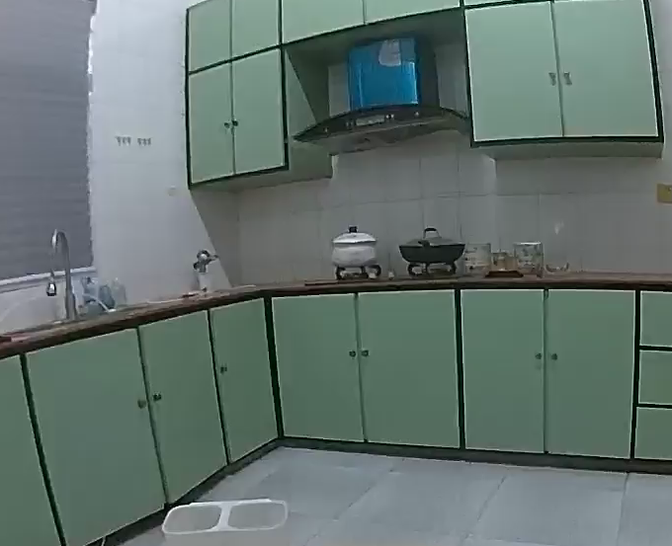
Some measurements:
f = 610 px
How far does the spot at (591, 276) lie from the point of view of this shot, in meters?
About 2.259 m.
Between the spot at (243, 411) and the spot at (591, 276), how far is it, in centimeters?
About 160.8 cm.
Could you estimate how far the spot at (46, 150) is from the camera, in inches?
About 96.3 in.
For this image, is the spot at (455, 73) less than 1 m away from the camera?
No.
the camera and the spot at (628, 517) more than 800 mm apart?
Yes.
